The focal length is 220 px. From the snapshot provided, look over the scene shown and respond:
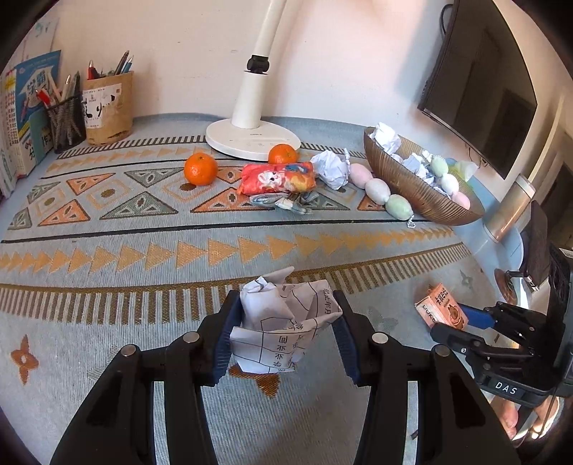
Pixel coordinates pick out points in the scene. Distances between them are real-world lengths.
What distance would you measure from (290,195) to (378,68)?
426 mm

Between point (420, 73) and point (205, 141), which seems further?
point (420, 73)

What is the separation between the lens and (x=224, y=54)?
28.2cm

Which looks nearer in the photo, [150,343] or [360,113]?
[150,343]

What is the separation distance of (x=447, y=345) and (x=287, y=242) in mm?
178

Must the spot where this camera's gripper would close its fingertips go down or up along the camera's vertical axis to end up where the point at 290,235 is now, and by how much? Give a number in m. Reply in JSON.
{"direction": "up", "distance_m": 0.038}

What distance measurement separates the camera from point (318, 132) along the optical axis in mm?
447

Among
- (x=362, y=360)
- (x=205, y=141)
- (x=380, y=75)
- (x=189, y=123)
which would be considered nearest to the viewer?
(x=362, y=360)

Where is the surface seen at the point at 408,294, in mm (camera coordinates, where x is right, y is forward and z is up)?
(126, 194, -57)

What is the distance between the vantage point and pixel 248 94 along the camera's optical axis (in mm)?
294

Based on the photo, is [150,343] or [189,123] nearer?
[150,343]

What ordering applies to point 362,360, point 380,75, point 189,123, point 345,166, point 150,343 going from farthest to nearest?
point 380,75
point 189,123
point 345,166
point 150,343
point 362,360

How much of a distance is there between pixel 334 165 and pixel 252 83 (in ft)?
0.618

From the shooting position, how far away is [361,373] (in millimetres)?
59

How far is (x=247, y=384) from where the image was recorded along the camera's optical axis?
0.113 m

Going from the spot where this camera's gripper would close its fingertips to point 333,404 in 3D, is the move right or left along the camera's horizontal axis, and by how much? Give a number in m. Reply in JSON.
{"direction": "right", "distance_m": 0.033}

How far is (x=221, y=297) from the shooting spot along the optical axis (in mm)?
151

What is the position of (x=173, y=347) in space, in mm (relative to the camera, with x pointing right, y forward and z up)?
(-39, 64, -38)

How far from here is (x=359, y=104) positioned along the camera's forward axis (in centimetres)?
43.0

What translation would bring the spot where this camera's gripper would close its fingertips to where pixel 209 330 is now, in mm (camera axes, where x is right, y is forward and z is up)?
(-29, -53, -1)

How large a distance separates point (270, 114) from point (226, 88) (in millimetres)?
111

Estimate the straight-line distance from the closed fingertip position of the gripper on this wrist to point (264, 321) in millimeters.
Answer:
43

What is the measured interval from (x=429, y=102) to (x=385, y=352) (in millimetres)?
529

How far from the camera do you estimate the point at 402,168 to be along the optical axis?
0.247 meters

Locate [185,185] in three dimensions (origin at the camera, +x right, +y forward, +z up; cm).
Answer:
(-11.0, 22.5, 6.0)

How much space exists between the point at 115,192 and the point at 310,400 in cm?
27.0

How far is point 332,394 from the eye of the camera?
0.387ft
